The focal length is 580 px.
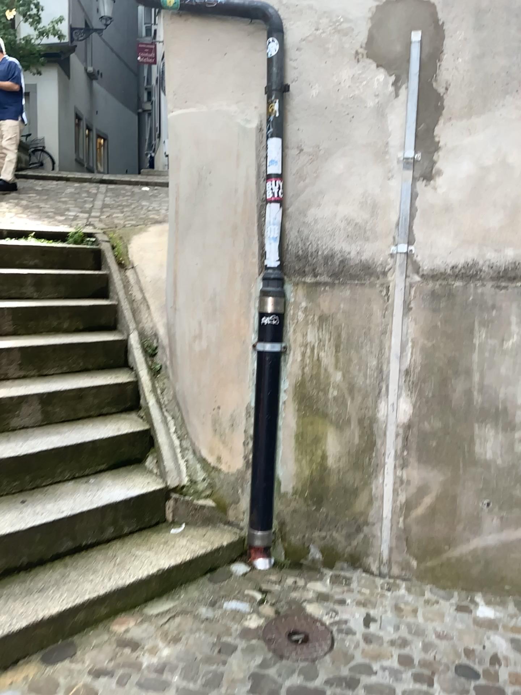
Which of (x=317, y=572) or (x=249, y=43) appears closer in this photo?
(x=317, y=572)

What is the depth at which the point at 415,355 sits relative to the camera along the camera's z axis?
2488 millimetres

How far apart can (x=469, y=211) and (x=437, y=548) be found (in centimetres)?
144

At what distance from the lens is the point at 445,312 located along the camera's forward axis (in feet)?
8.05

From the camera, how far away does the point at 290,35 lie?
2602 mm

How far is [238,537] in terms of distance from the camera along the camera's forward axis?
8.63 ft

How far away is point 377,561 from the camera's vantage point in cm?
251

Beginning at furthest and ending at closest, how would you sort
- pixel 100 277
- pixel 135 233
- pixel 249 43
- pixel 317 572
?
pixel 135 233
pixel 100 277
pixel 249 43
pixel 317 572

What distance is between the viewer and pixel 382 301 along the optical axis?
2529 mm

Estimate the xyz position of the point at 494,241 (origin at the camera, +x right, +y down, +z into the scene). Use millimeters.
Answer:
(977, -409, 2412)

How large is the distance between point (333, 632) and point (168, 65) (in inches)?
102

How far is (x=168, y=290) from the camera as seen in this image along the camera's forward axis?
113 inches

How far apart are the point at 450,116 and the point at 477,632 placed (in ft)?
6.73

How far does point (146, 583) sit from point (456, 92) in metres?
2.39

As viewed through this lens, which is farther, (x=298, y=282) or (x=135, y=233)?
(x=135, y=233)

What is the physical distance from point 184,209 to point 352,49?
104 centimetres

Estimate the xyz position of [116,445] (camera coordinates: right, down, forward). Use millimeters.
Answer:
(-712, 525, 2885)

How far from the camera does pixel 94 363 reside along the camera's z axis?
3.34 m

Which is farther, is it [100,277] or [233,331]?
[100,277]

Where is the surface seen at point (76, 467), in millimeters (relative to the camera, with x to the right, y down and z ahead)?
(-861, 597, 2717)

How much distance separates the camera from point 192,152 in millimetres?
2773

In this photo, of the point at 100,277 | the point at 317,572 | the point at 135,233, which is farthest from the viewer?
the point at 135,233

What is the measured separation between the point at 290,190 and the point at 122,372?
1419 mm
